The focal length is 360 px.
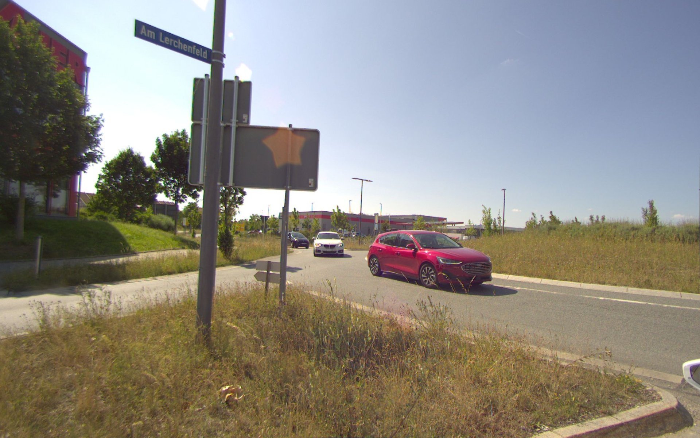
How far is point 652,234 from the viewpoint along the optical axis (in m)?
14.3

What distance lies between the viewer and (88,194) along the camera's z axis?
56.9m

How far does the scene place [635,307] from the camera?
22.7ft

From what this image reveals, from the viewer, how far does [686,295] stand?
26.9 ft

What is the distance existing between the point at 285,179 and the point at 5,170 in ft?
43.5

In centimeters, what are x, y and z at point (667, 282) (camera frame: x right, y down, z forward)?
(812, 151, 927)

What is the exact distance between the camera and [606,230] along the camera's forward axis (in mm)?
15503

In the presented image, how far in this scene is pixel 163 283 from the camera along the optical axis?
876 centimetres

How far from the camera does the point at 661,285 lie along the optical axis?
8.89 m

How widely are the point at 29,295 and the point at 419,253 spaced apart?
8532 mm

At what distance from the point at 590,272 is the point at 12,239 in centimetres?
1990

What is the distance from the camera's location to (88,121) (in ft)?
48.7

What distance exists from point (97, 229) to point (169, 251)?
1024cm

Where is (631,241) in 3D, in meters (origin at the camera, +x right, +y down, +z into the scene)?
(10.39, 0.70, 13.38)

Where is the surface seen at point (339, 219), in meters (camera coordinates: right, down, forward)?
(-2.55, -0.48, 68.67)

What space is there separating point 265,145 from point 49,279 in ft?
24.4

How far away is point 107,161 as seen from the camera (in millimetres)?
41783

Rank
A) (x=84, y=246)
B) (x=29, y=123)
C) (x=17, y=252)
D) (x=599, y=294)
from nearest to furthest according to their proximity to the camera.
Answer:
(x=599, y=294)
(x=29, y=123)
(x=17, y=252)
(x=84, y=246)

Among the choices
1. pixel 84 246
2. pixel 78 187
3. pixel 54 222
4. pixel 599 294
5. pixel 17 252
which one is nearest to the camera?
pixel 599 294

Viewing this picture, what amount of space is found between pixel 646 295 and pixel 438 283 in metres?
4.57

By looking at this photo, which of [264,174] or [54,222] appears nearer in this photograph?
[264,174]

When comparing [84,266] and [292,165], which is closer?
[292,165]

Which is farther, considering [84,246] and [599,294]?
[84,246]
